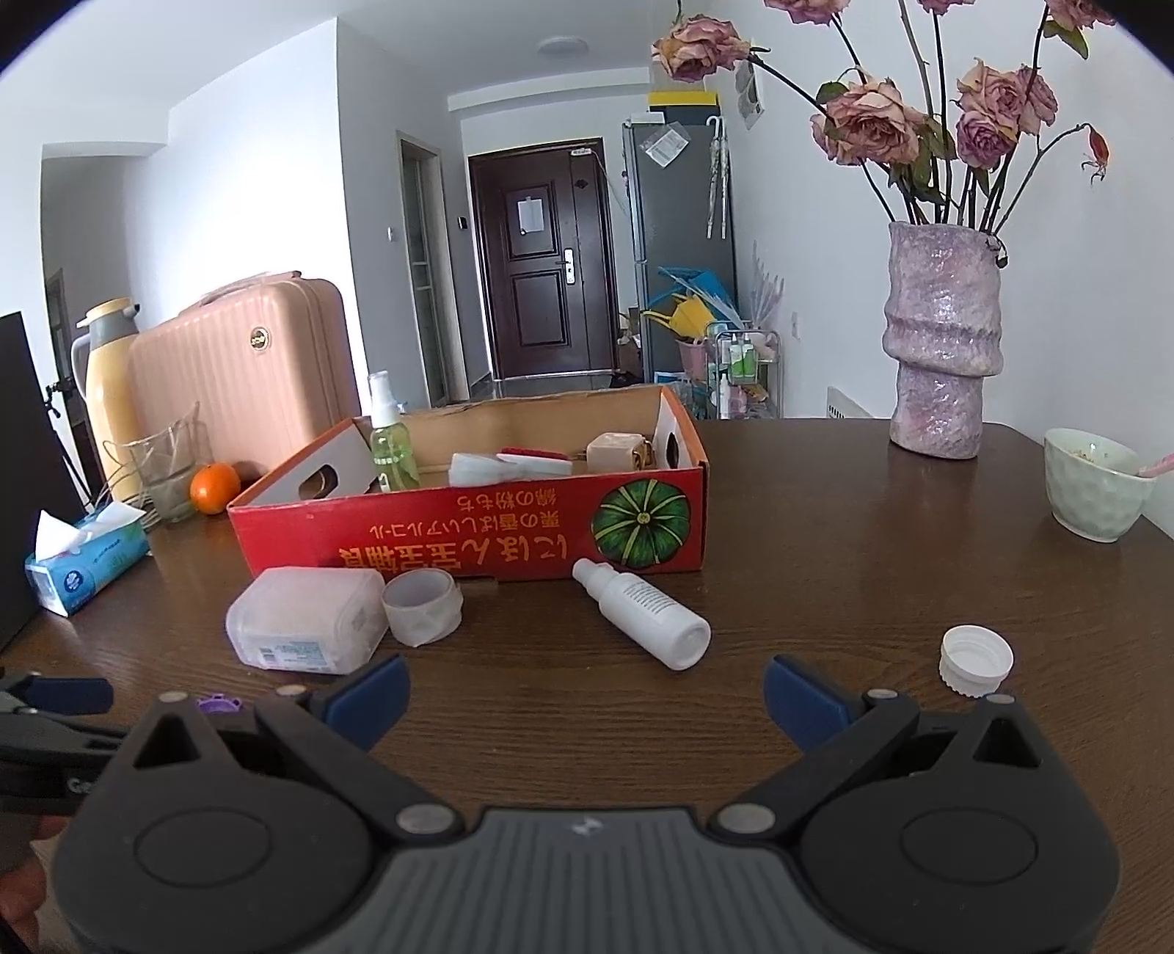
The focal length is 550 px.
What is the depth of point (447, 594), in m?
0.297
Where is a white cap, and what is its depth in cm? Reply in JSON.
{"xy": [976, 658], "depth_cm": 21.3}
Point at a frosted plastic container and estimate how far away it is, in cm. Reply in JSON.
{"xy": [304, 621], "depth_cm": 26.2}
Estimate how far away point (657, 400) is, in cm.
51.1
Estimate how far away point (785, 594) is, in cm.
30.9
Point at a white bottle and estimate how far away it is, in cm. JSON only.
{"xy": [646, 613], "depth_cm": 26.4}
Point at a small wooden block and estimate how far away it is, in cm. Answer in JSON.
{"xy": [621, 452], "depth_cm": 46.5}
